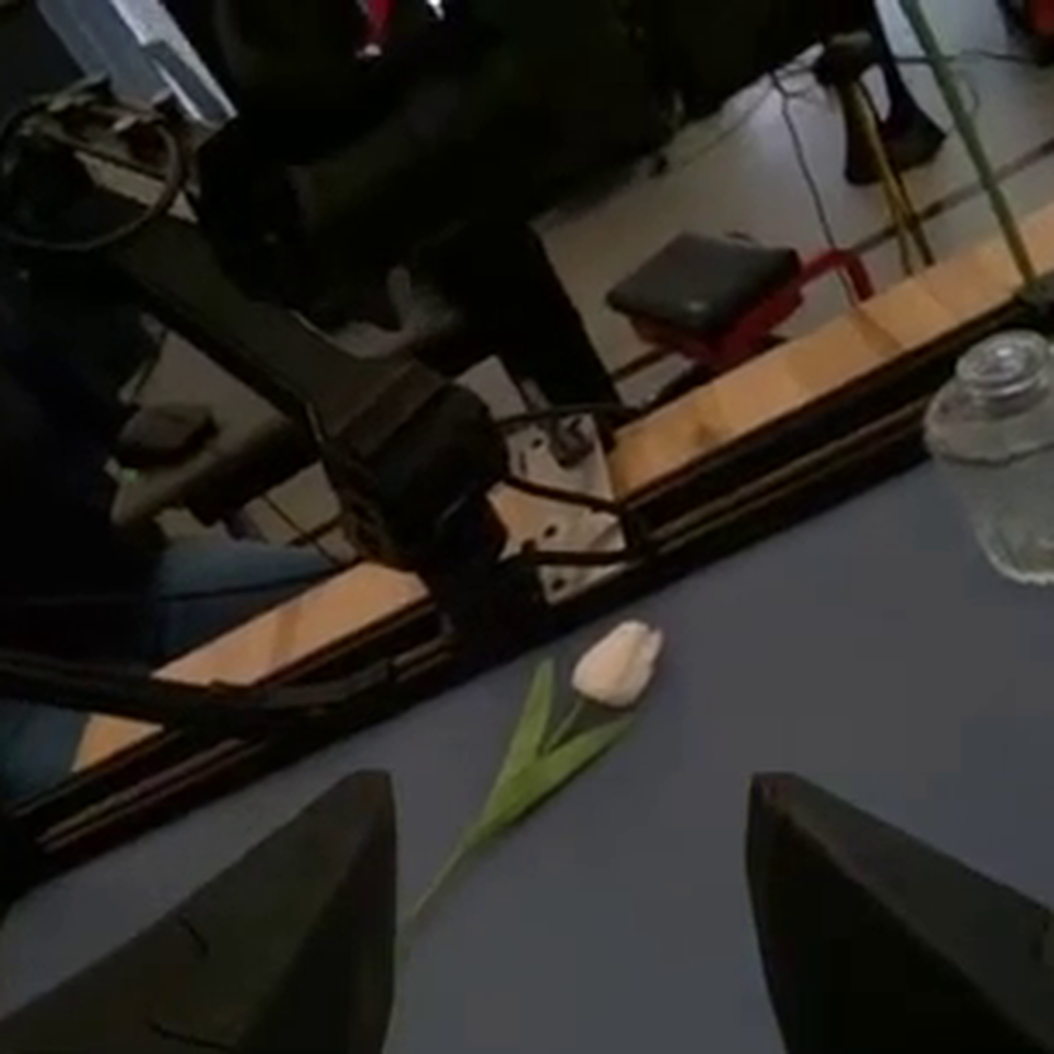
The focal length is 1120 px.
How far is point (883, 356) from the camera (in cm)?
63.9
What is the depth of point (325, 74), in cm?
37.2
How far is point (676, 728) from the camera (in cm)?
51.8
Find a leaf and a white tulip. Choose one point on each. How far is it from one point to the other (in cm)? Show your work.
Leaf: pixel (570, 759), depth ≈ 52.4 cm
White tulip: pixel (614, 673), depth ≈ 52.6 cm
Gap across the image ≈ 4.5 cm
Depth gap = 52.6 - 52.4 = 0.2 cm
Total distance = sqrt(gap across the image^2 + depth gap^2) = sqrt(4.5^2 + 0.2^2) = 4.5 cm
